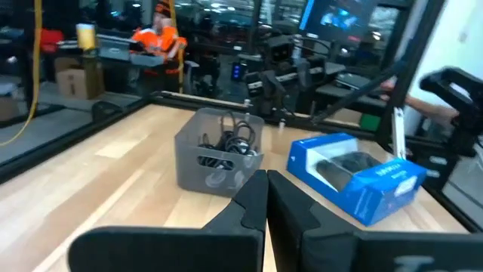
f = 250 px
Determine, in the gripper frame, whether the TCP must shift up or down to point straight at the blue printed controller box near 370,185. Down.
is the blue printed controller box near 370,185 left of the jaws No.
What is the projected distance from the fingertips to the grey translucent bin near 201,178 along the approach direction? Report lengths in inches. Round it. ~9 in.
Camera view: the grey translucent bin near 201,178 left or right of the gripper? Left.
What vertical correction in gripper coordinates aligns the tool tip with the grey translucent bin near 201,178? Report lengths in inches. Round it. Down: 5 in.
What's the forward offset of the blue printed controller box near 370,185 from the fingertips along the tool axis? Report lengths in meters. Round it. ~0.22 m.
